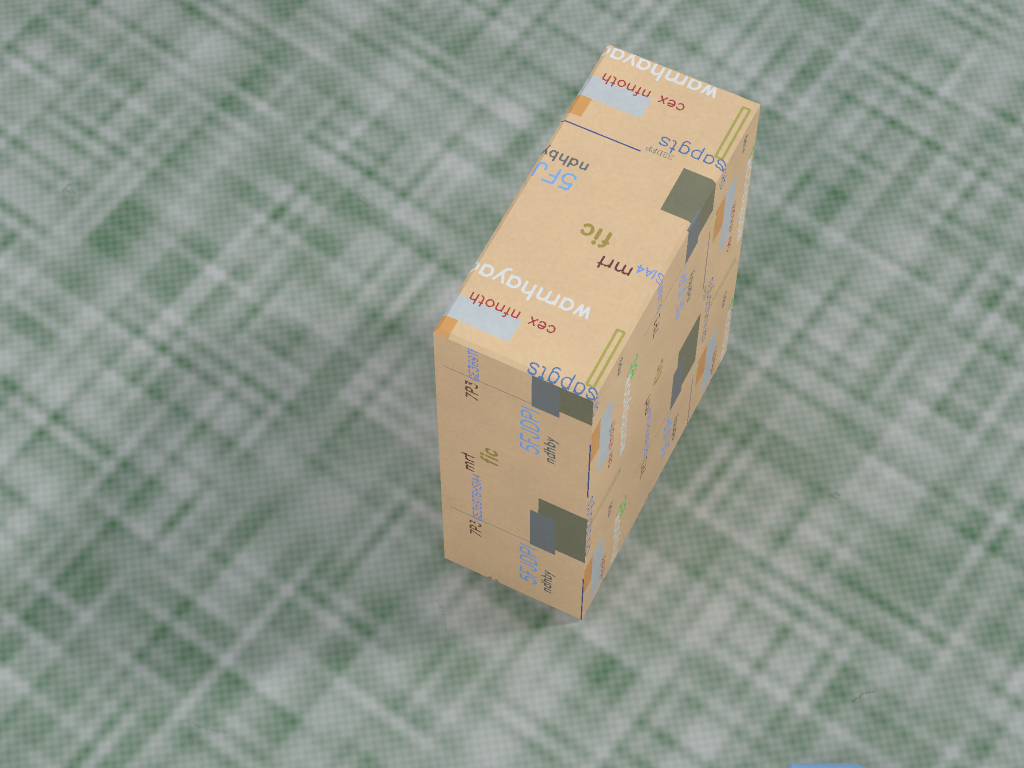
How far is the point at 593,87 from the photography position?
1.546ft

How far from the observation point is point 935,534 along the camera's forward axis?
1.720ft

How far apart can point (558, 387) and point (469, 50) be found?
16.7 cm

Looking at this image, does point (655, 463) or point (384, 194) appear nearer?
point (655, 463)

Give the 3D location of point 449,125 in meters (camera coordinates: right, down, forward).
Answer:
(-0.014, -0.058, 0.576)

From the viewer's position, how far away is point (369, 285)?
1.820 feet

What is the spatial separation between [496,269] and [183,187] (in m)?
0.138

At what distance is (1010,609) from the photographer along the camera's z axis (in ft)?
1.692

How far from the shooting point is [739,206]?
492mm

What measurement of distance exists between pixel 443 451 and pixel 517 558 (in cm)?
3.4

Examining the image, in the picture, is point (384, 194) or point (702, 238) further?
point (384, 194)

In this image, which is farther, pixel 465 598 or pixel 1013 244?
pixel 1013 244

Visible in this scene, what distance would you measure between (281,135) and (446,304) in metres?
0.058

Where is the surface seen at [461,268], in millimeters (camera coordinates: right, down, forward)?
(-11, -25, 557)

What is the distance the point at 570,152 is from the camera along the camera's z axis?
46.4cm

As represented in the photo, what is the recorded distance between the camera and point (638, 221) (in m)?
0.456

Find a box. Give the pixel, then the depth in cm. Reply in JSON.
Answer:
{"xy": [591, 328], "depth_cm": 44.5}

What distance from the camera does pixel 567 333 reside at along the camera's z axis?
0.445 metres
